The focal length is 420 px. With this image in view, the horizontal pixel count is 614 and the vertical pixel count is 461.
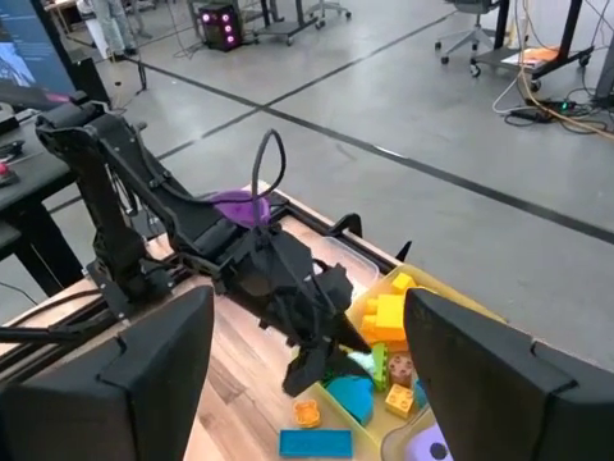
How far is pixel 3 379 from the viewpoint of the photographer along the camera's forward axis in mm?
675

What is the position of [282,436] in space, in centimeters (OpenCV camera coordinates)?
(-3.4, 27.9, 55.9)

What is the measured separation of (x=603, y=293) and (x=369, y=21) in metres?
4.60

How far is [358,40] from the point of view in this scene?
15.570ft

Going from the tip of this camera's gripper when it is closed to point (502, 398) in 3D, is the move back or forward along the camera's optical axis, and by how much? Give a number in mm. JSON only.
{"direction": "back", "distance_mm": 39}

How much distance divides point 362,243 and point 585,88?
10.216ft

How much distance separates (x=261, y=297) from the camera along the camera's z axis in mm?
474

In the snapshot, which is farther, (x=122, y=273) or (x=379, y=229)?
(x=379, y=229)

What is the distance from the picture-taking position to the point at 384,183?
8.384ft

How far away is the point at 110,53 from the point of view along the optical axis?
5272 millimetres

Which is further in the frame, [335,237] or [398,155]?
[398,155]

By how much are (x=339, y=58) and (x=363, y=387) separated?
4.30 metres

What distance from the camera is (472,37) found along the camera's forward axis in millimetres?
3954

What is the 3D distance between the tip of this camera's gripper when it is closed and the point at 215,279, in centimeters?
39.4

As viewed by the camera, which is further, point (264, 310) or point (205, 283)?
point (205, 283)

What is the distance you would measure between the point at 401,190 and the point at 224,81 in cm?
272.3

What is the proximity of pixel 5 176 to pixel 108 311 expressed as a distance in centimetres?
50.9

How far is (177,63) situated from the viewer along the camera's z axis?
16.854 ft

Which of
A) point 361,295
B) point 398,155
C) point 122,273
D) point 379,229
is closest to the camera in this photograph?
point 361,295

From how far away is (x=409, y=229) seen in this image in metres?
2.21

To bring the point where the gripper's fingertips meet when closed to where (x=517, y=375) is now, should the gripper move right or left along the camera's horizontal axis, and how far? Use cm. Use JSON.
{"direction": "right", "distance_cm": 3.2}

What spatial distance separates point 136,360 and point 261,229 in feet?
1.24

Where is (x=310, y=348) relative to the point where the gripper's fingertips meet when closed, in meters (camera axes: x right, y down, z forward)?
(0.002, 0.112, 0.352)

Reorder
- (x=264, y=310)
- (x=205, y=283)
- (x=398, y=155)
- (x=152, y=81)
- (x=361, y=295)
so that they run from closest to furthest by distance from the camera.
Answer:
(x=264, y=310) < (x=361, y=295) < (x=205, y=283) < (x=398, y=155) < (x=152, y=81)

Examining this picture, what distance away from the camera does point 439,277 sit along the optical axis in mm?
1938

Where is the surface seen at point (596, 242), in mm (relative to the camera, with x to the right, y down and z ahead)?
(1308, 55, 1987)

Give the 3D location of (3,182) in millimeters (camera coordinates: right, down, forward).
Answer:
(-746, -118, 953)
